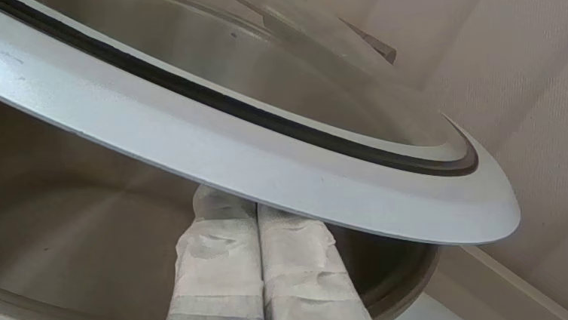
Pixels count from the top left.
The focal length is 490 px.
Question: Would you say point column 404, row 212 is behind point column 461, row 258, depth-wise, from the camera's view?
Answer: No

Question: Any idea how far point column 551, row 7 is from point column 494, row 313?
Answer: Best guess: 23.0 cm.

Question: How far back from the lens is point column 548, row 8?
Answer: That's 37.3 cm.

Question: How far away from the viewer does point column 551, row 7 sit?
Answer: It's roughly 37.3 cm from the lens.

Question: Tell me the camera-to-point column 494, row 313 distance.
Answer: Point column 494, row 313 sits about 40.0 cm away.

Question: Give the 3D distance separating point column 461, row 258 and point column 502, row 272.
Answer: 3.1 cm

